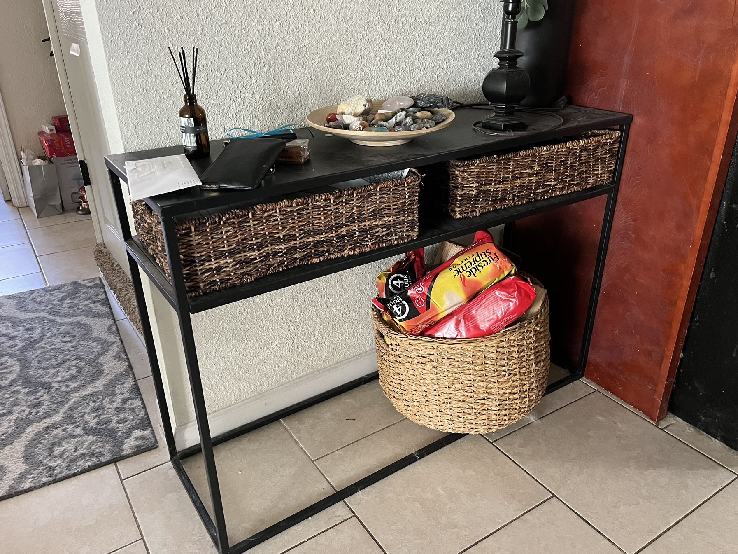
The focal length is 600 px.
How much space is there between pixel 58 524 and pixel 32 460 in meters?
0.28

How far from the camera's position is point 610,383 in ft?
6.19

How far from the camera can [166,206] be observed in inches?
39.9

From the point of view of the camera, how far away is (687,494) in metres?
1.51

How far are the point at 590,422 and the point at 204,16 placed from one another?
1500 mm

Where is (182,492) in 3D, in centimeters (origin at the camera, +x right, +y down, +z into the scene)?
(-49, 56, 157)

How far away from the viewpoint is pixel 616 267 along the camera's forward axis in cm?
177

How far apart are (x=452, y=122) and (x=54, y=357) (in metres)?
1.61

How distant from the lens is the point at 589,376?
1956 mm

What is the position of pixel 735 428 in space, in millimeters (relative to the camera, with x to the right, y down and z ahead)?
(1005, 416, 1628)

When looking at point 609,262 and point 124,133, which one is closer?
point 124,133

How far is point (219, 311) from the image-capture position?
159 centimetres

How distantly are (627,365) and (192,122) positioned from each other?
141 cm

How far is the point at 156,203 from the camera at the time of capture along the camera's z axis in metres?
1.03

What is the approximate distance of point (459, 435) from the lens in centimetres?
172

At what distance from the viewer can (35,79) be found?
347 cm

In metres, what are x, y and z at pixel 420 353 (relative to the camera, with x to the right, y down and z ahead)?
(0.13, 0.20, 1.54)

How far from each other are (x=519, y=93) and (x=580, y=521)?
41.2 inches

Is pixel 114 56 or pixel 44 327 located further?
pixel 44 327

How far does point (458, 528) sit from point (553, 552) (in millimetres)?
220

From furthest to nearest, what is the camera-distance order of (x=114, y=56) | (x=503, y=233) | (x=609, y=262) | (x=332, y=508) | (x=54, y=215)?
(x=54, y=215) → (x=503, y=233) → (x=609, y=262) → (x=332, y=508) → (x=114, y=56)

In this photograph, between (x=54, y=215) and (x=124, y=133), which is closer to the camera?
(x=124, y=133)

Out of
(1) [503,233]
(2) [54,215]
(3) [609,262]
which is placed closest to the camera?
(3) [609,262]
